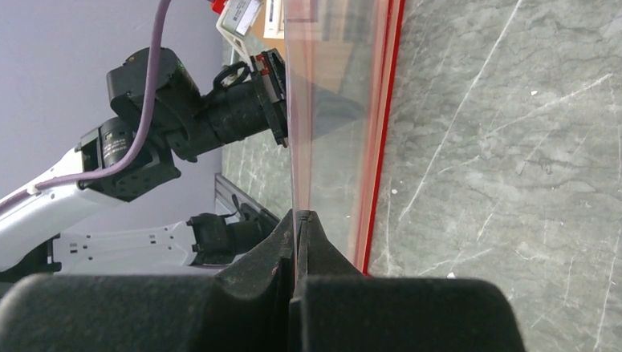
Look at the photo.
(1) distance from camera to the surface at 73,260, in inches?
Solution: 19.2 in
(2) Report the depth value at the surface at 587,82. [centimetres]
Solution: 23.0 cm
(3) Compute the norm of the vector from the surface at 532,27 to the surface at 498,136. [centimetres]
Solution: 8.5 cm
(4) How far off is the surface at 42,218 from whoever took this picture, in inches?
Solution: 14.7 in
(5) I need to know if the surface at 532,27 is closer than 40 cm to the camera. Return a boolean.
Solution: true
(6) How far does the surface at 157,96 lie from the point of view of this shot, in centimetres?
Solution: 30.8 cm
